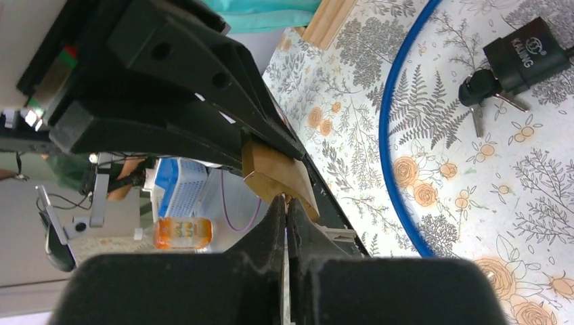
ok so the point at (514,120) and the point at (367,149), which one is further away from the camera in this shot the point at (367,149)
what is distance of the point at (388,41) to the camera
(in inches) No need to be exact. roughly 17 inches
what depth is the point at (516,51) at
(in inches) No need to be exact. roughly 10 inches
